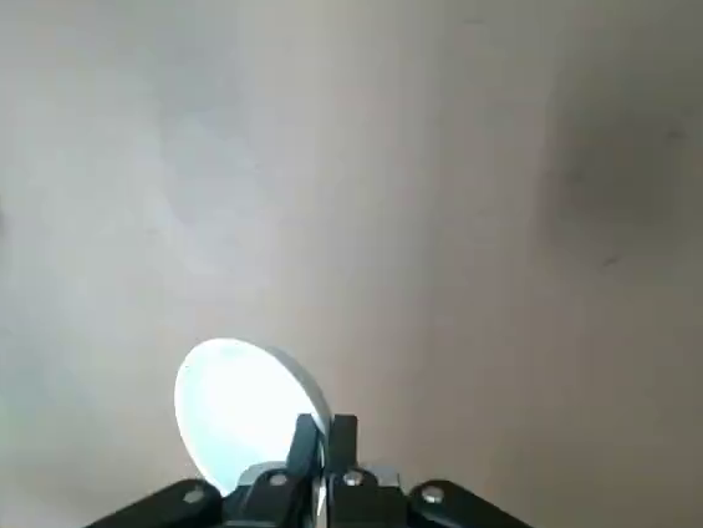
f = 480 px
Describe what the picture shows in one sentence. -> A black gripper holds a bright white, rounded object in front of a plain, blurry greyish-beige surface.
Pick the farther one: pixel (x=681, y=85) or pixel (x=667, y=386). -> pixel (x=667, y=386)
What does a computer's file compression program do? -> It makes files take up less storage space by encoding their data more efficiently.
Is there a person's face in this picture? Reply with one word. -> No
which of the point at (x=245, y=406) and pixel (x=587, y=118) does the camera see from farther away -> pixel (x=587, y=118)
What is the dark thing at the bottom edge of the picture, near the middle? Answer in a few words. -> A black robot-style gripper
